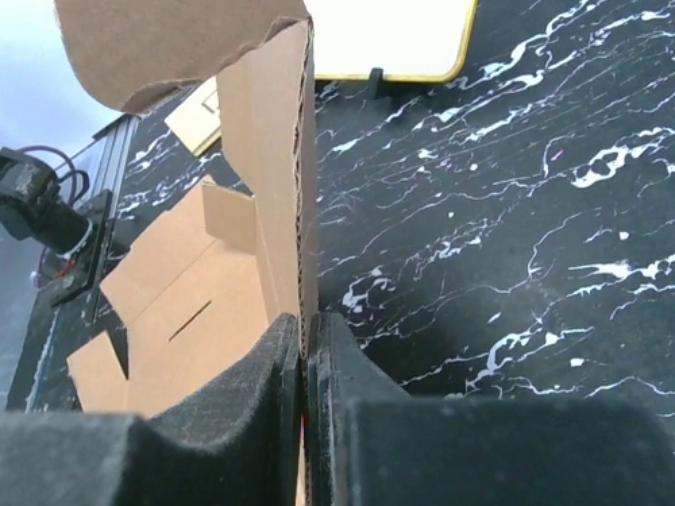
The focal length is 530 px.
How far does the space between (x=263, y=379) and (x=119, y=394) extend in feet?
1.528

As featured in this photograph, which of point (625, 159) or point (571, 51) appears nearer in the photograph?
point (625, 159)

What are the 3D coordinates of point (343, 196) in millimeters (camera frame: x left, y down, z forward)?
(-6, -53, 500)

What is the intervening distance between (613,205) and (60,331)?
1.974ft

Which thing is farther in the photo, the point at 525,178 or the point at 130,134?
the point at 130,134

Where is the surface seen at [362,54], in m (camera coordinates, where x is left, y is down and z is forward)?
(-0.026, -0.206, 0.555)

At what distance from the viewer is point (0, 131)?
92.3 cm

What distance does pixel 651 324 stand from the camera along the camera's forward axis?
29.5cm

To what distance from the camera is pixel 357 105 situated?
57.9cm

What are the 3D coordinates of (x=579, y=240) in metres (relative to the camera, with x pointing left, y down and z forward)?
(-0.159, -0.008, 0.348)

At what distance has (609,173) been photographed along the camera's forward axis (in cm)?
36.6

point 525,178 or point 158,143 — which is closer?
point 525,178

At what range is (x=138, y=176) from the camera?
772mm

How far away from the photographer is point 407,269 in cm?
40.9

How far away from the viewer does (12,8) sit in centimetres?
79.3

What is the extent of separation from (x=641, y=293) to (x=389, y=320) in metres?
0.164

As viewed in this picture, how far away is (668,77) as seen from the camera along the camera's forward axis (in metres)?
0.387

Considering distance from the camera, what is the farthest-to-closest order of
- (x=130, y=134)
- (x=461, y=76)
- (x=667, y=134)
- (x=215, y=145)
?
(x=130, y=134) > (x=215, y=145) > (x=461, y=76) > (x=667, y=134)

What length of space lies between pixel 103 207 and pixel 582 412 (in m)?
0.813

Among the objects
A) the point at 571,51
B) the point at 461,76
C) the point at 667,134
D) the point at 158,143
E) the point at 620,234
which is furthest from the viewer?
the point at 158,143

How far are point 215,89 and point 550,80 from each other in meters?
0.482

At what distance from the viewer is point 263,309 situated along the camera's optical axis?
18.10 inches

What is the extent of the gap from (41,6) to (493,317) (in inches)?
32.42
